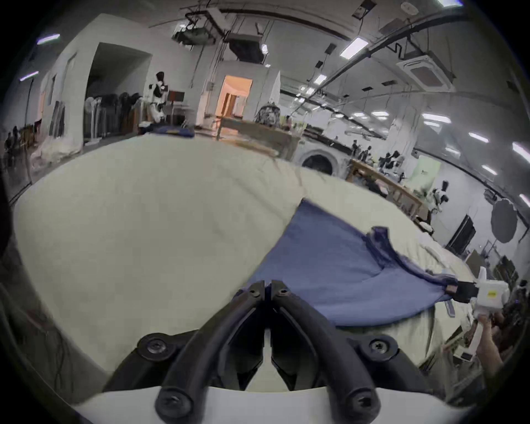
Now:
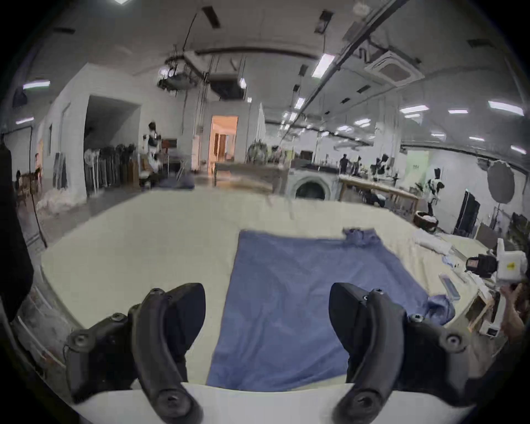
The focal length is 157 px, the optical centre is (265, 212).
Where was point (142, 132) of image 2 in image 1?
[148, 82]
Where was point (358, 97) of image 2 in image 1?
[381, 89]
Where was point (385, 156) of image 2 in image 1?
[396, 152]
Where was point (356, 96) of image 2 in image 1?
[379, 87]
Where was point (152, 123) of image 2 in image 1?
[161, 73]
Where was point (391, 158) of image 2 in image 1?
[402, 156]
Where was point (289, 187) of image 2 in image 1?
[298, 156]
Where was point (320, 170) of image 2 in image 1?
[332, 146]
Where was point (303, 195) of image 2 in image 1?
[309, 166]
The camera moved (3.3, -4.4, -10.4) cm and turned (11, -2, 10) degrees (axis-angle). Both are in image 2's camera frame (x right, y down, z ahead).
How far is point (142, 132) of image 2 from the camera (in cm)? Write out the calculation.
Same point in image 1: (148, 82)
Lens distortion: too large to triangulate
Depth by eye ~ 340.5 cm
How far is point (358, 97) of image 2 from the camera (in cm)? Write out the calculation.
Same point in image 1: (381, 89)
Lens distortion: too large to triangulate
Depth by eye ~ 627.2 cm
